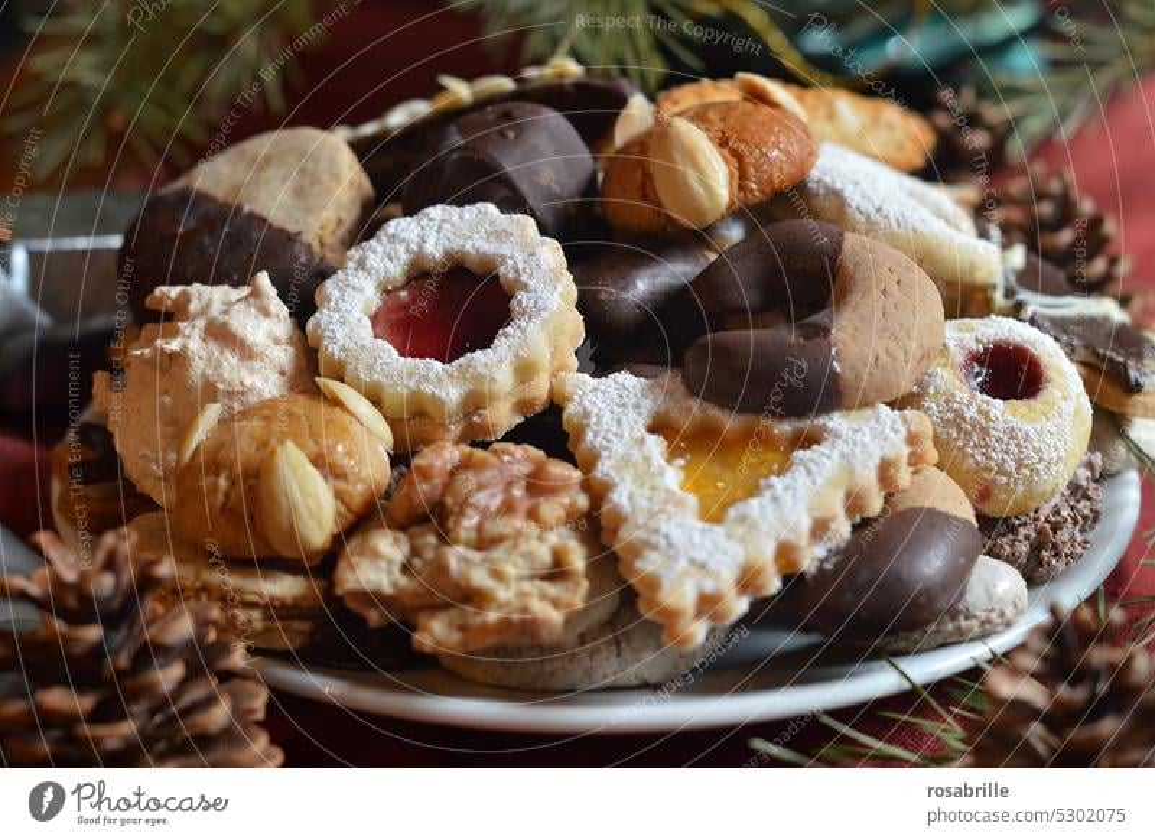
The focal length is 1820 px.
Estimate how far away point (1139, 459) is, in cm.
38.9
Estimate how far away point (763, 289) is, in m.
0.36
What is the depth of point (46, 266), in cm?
50.5
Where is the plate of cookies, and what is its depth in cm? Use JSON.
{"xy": [608, 406], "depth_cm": 35.0}
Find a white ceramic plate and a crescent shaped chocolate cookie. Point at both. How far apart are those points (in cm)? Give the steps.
White ceramic plate: pixel (721, 688), depth ~ 33.7 cm
Crescent shaped chocolate cookie: pixel (822, 328), depth ~ 34.3 cm
Difference in the image plane ~ 7.0 cm
Depth difference = 34.3 - 33.7 = 0.6 cm
Straight-line distance = sqrt(difference in the image plane**2 + depth difference**2) = sqrt(7.0**2 + 0.6**2) = 7.0 cm
